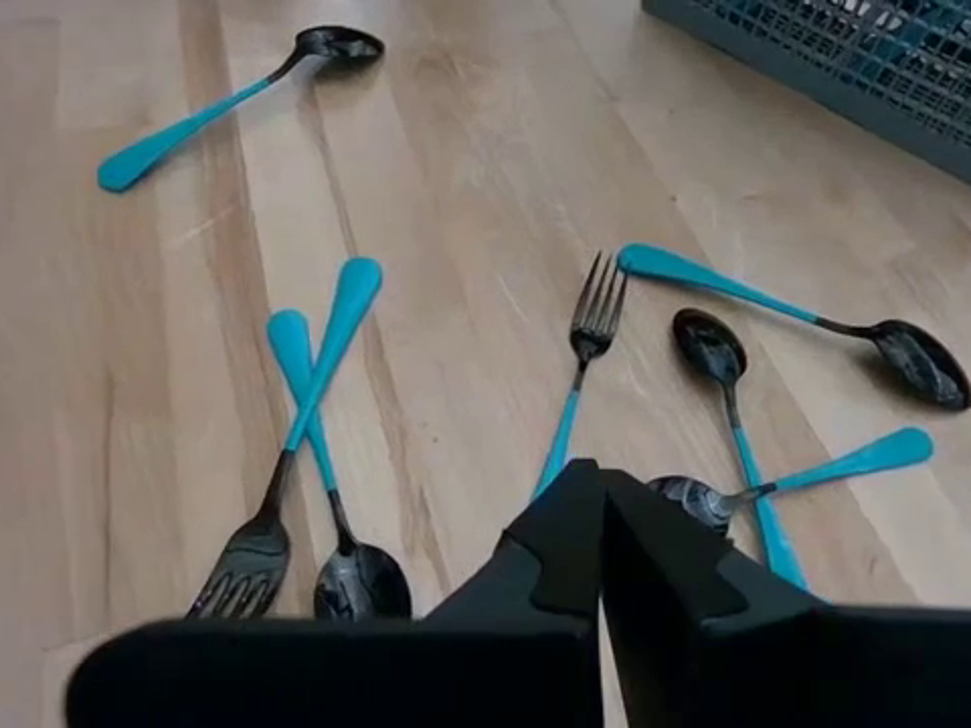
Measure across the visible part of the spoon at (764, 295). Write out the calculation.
Actual size ≈ 18.5 cm
Edges: (642, 242), (969, 384)
Size in the image = √((969 − 642)² + (384 − 242)²) = 357 px
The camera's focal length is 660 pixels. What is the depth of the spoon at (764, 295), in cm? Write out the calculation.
Distance from the camera = focal length × actual size / size in the image = 660 × 18.5 / 357 = 34.2 cm
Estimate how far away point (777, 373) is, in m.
0.333
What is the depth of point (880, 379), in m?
0.340
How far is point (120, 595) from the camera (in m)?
0.238
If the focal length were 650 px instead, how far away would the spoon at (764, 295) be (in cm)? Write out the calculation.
Distance from the camera = focal length × actual size / size in the image = 650 × 18.5 / 357 = 33.7 cm
